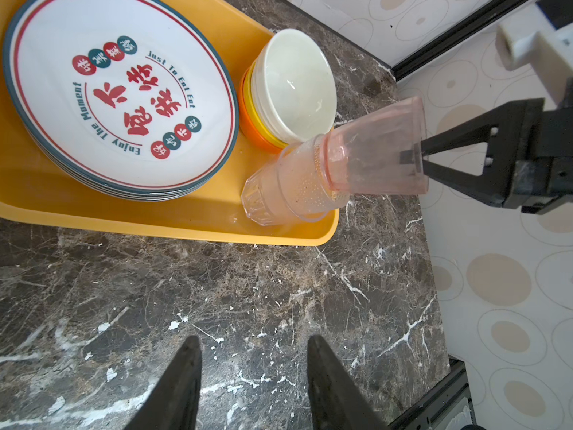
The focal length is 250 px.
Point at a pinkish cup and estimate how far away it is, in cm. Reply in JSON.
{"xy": [376, 151], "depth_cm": 19.8}
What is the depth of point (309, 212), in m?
0.250
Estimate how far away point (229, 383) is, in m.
0.277
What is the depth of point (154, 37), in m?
0.266
